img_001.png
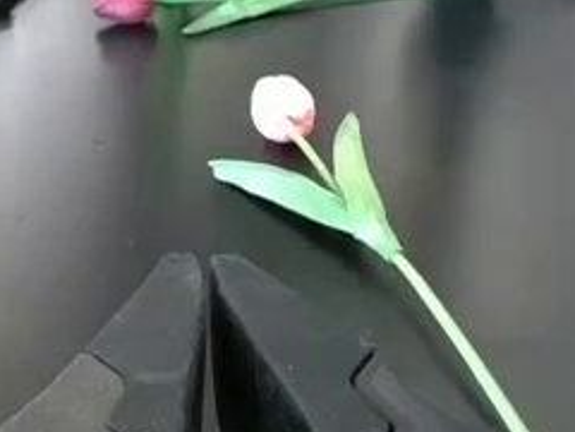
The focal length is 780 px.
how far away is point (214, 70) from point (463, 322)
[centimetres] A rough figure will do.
It's about 25 centimeters.
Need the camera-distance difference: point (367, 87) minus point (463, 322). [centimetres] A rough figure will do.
The gap is 16 centimeters.
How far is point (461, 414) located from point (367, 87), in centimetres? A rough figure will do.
approx 24 centimeters
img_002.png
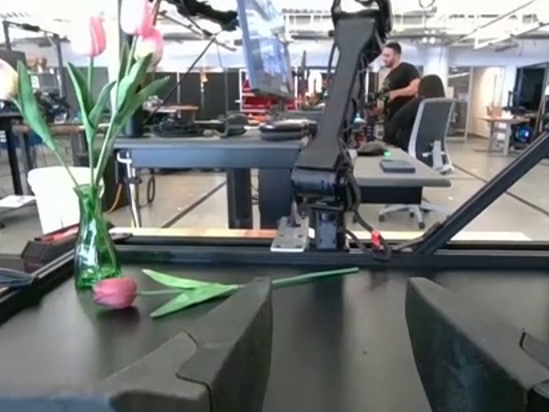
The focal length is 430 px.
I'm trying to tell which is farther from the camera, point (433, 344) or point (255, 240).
Point (255, 240) is farther.
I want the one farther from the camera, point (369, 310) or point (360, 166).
Point (360, 166) is deeper.
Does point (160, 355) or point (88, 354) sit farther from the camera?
Point (88, 354) is deeper.
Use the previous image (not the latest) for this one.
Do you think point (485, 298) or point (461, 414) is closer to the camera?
Point (461, 414) is closest.
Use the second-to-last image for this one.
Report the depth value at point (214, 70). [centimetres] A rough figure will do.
Somewhere near 49 centimeters.
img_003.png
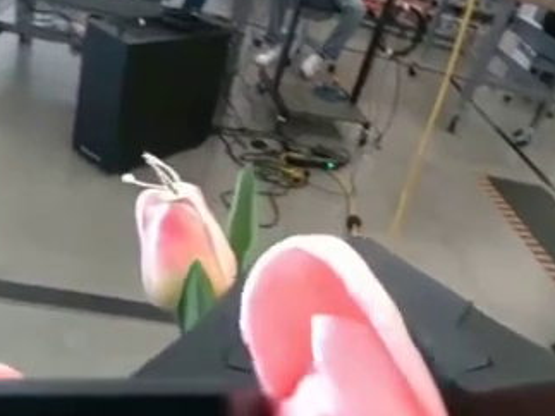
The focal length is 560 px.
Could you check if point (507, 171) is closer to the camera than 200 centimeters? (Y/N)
N
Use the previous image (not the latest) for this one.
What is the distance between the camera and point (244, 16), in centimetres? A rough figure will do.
Roughly 94 centimeters.
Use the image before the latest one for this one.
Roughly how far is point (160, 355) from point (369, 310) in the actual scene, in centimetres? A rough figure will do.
They're about 44 centimeters apart.
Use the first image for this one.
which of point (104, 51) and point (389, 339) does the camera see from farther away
Point (104, 51) is the farther one.
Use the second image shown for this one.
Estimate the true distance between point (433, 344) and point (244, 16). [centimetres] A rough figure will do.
About 97 centimeters, straight-line.
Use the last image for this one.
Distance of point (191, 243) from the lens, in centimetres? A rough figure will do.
Estimated at 20 centimeters.
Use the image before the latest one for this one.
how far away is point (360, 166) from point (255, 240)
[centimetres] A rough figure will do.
Around 56 centimeters, point to point.
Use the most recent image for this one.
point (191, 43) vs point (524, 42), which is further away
That would be point (524, 42).
